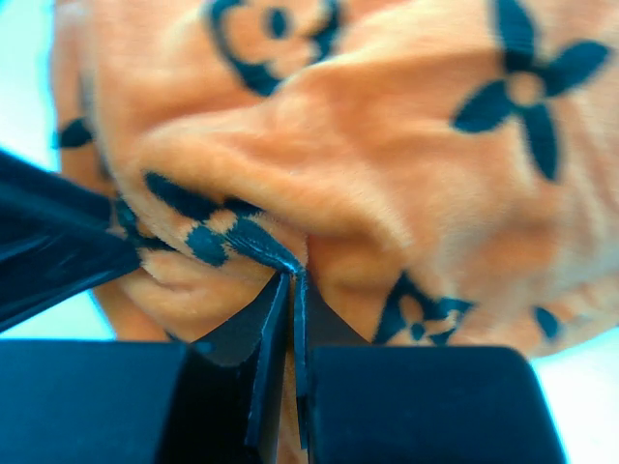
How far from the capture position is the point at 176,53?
142mm

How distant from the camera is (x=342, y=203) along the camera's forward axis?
124 mm

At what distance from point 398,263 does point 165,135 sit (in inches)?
3.75

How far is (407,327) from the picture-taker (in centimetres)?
14.9

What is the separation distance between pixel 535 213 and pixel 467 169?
0.111 ft

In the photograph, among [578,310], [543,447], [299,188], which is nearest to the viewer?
[543,447]

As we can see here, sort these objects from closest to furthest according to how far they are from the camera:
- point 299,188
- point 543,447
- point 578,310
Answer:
point 543,447, point 299,188, point 578,310

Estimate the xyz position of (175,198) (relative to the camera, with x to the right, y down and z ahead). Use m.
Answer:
(-0.049, -0.014, 0.139)

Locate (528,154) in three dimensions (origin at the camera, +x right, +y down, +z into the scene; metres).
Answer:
(0.081, -0.031, 0.139)

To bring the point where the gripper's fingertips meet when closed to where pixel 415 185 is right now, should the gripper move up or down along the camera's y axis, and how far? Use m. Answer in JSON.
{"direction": "up", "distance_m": 0.035}

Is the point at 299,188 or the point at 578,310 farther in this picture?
the point at 578,310

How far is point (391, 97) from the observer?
0.427ft

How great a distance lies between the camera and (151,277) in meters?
0.160

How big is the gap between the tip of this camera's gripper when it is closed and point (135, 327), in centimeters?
7.6

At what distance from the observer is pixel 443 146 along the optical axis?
13.4cm

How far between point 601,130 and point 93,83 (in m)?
0.195

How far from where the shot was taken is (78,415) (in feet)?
0.099

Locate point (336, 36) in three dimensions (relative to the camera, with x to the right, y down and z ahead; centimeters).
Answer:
(0.9, -7.3, 13.6)

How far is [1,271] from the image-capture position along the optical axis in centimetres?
12.8

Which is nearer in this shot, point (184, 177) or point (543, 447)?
point (543, 447)

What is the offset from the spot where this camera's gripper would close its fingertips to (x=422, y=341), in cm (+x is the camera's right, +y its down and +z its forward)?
(5.2, 2.5, 0.3)

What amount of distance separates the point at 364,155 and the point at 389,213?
22 millimetres

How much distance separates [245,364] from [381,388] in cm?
3.8

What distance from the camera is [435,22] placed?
0.417 feet

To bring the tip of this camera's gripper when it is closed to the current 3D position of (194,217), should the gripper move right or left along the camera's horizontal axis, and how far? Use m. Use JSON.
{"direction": "left", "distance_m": 0.036}

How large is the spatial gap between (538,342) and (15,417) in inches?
7.57

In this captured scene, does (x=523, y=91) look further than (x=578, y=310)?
No
